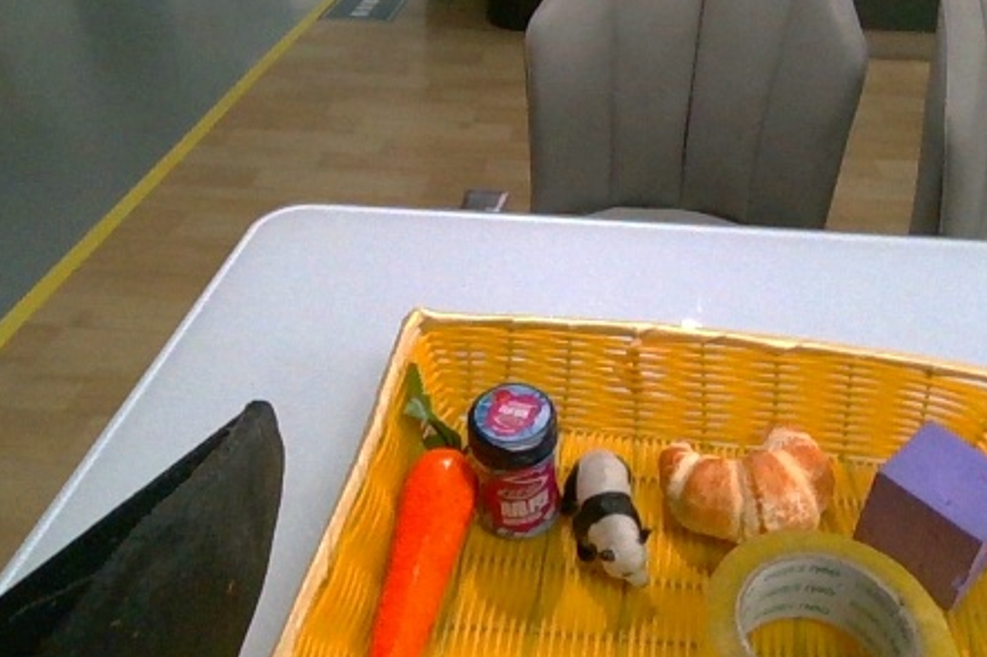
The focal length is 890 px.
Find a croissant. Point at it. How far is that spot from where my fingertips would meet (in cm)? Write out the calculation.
Where the fingertips would meet: pixel (626, 439), depth: about 10.2 cm
Croissant: pixel (769, 491), depth: about 46.5 cm
Forward = object depth - fingertip depth = 46.5 - 10.2 = 36.3 cm
Right of the fingertips: about 10.7 cm
Down from the fingertips: about 10.4 cm
Total distance = sqrt(forward^2 + right^2 + down^2) = sqrt(36.3^2 + 10.7^2 + 10.4^2) = 39.2 cm
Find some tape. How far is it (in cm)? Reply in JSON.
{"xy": [834, 580], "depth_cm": 43.3}
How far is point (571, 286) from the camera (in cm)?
74.1
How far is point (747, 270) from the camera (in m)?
0.767
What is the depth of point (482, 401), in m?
0.466
